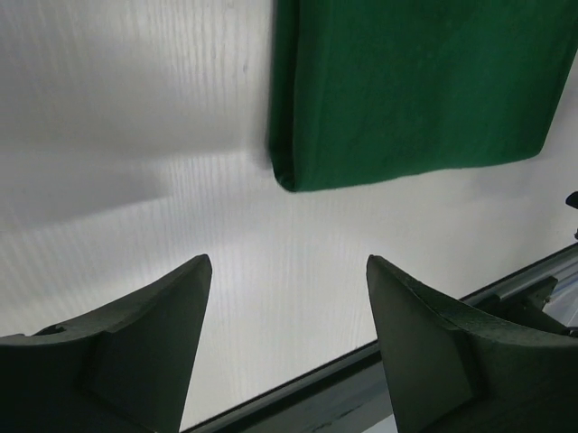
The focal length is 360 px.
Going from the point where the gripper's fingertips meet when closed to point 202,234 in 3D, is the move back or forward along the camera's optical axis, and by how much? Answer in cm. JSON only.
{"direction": "forward", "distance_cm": 4.1}

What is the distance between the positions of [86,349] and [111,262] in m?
0.123

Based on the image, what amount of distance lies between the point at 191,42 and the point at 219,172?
0.196 feet

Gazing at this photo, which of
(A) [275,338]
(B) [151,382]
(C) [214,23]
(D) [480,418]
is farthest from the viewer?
(A) [275,338]

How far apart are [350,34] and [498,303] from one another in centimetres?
41.8

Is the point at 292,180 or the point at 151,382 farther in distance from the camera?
the point at 292,180

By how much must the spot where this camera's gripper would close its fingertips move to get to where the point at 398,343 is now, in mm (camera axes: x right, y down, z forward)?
(35, 20, -42)

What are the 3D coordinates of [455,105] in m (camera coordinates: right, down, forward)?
(0.100, -0.072, 0.215)

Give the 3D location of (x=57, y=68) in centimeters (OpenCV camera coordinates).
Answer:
(-8.4, -5.6, 12.7)

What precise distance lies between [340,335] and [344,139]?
7.43 inches

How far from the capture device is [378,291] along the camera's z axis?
132 millimetres

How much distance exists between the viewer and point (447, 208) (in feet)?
0.971

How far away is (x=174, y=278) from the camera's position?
0.372 ft

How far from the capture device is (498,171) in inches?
12.09

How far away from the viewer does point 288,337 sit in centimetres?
27.3

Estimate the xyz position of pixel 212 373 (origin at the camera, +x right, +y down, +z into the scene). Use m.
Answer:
(-0.055, 0.106, 0.249)

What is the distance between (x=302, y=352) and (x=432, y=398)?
0.221 meters

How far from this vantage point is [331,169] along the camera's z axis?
18.8 centimetres

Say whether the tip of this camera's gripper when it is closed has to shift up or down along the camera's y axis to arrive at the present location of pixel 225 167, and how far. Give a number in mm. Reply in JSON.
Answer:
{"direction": "up", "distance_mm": 45}

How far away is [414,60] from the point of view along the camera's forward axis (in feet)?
0.607

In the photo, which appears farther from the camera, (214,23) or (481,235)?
(481,235)

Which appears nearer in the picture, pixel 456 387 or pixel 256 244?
pixel 456 387

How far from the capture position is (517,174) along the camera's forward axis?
327 mm

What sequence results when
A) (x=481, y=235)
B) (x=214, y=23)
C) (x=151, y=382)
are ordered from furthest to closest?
(x=481, y=235)
(x=214, y=23)
(x=151, y=382)

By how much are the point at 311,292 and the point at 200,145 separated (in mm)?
140

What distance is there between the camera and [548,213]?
1.330 feet

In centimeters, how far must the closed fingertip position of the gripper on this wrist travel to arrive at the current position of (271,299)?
10.0
